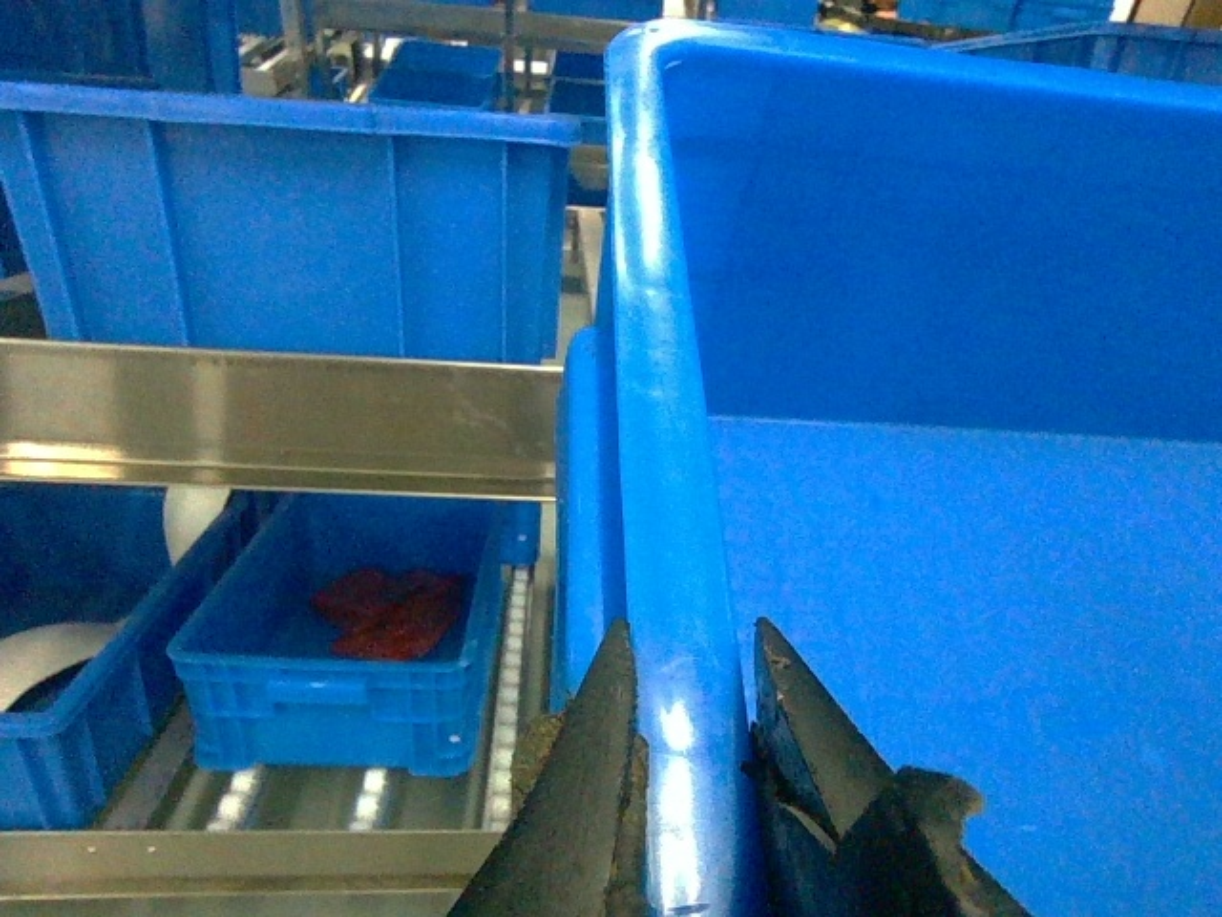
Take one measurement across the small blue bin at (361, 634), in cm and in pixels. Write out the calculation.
Physical size: about 33.5 cm
Opposite edges: (184, 629), (497, 639)
Apparent size = sqrt((497 - 184)^2 + (639 - 629)^2) = 313 px
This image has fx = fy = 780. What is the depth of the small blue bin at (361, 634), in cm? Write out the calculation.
Distance from the camera = focal length * physical size / apparent size = 780 * 33.5 / 313 = 83.5 cm
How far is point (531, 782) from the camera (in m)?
0.08
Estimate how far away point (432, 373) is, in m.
0.49
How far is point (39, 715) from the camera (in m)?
0.74
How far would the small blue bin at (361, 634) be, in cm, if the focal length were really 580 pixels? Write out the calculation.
Distance from the camera = focal length * physical size / apparent size = 580 * 33.5 / 313 = 62.1 cm
